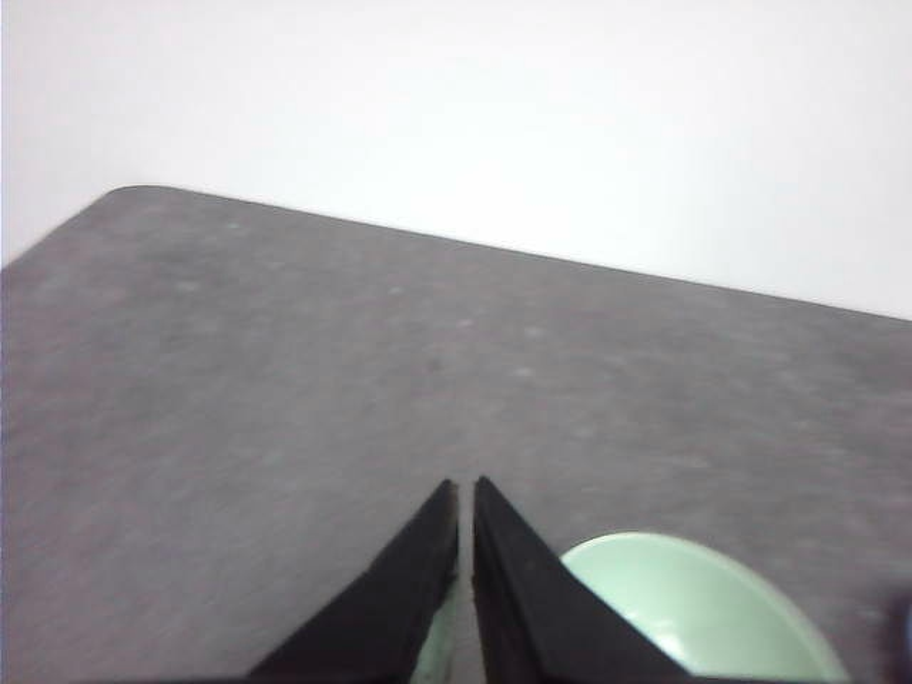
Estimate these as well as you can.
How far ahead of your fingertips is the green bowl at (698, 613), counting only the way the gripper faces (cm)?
16.0 cm

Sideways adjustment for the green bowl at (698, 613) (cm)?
11.8 cm to the right

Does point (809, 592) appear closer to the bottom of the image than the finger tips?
Yes

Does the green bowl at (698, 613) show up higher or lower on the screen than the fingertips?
Lower

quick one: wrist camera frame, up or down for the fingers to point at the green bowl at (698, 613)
Down

